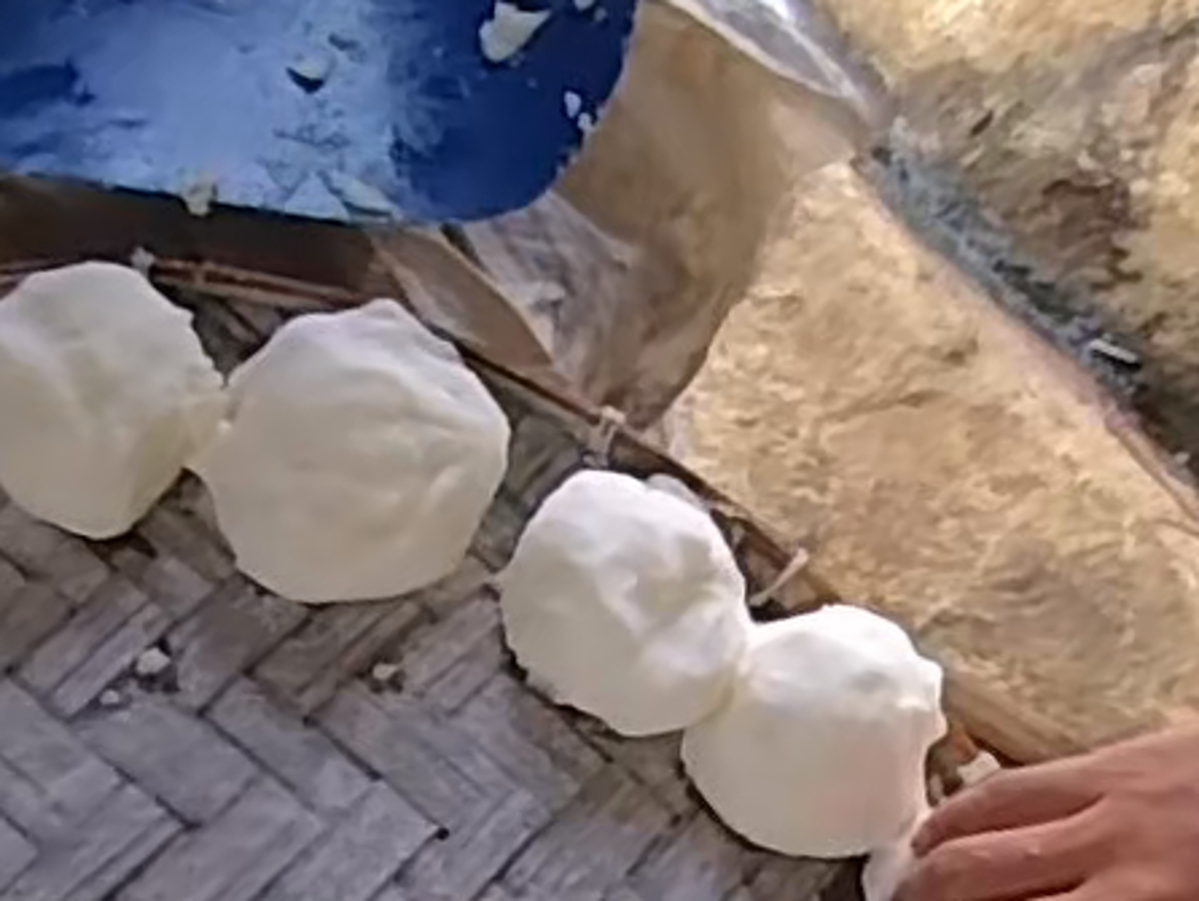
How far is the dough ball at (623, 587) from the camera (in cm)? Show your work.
Endpoints: (623, 472), (623, 738)
Actual size ≈ 8.0 cm
Size in pixels = 738 − 472 = 266 px
Focal length ≈ 1690 px
Distance = focal length × actual size / size in pixels = 1690 × 8.0 / 266 = 50.8 cm
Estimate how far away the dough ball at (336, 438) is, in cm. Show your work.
Endpoints: (201, 460), (508, 460)
Actual size ≈ 9.5 cm
Size in pixels = 508 − 201 = 307 px
Distance = focal length × actual size / size in pixels = 1690 × 9.5 / 307 = 52.3 cm
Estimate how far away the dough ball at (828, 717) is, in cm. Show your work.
Endpoints: (682, 735), (944, 735)
Actual size ≈ 7.9 cm
Size in pixels = 944 − 682 = 262 px
Distance = focal length × actual size / size in pixels = 1690 × 7.9 / 262 = 51.0 cm
